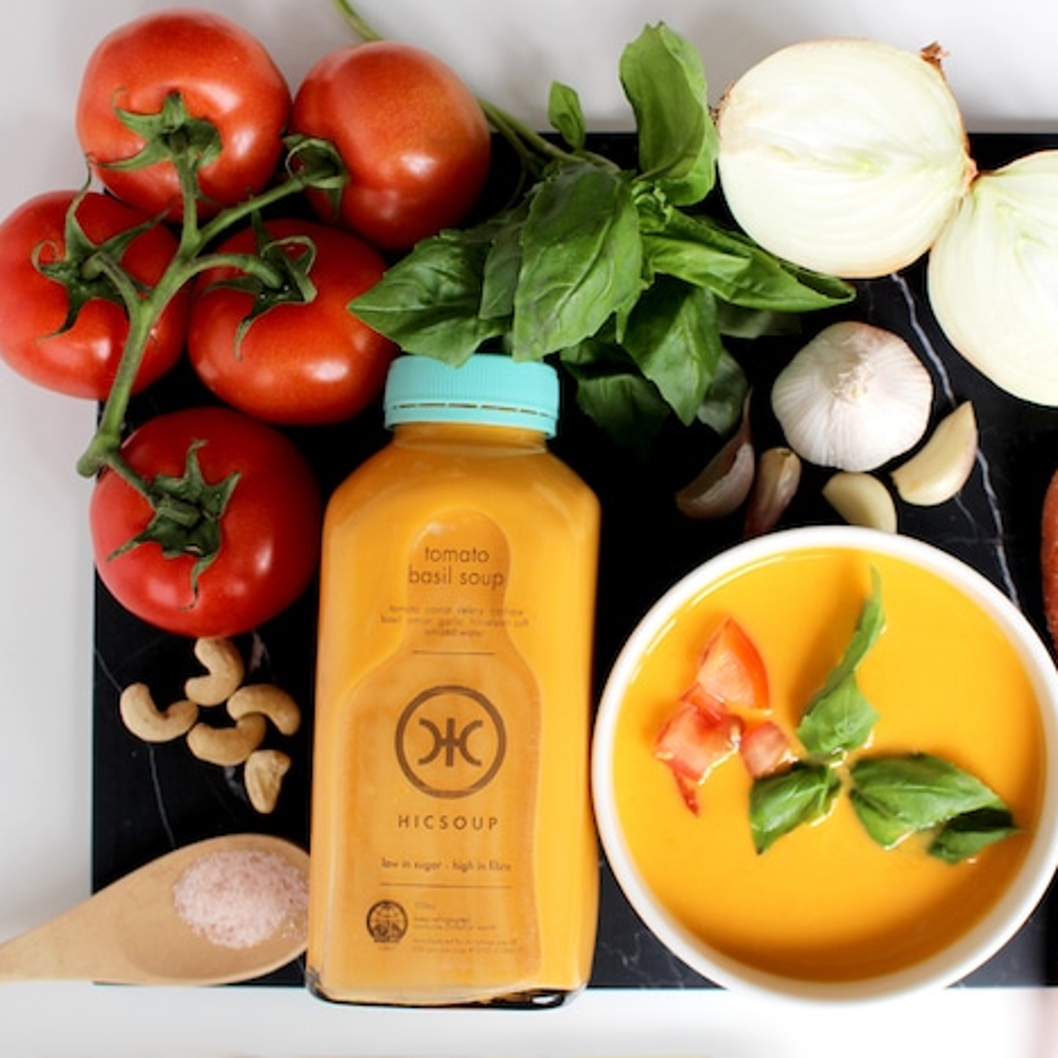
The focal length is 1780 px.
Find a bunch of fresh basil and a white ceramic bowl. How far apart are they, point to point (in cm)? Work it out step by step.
Bunch of fresh basil: at (610, 261), depth ≈ 49.9 cm
White ceramic bowl: at (812, 608), depth ≈ 53.7 cm
Gap in the image plane ≈ 11.6 cm
Depth gap = 53.7 - 49.9 = 3.8 cm
Distance = √(gap in the image plane² + depth gap²) = √(11.6² + 3.8²) = 12.2 cm
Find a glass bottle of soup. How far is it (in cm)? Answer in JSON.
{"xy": [456, 703], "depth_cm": 51.2}
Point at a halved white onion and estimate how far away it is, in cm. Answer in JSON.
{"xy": [843, 155], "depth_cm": 53.3}
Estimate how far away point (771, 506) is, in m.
0.576
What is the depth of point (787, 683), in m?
0.535
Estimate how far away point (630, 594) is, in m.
0.586
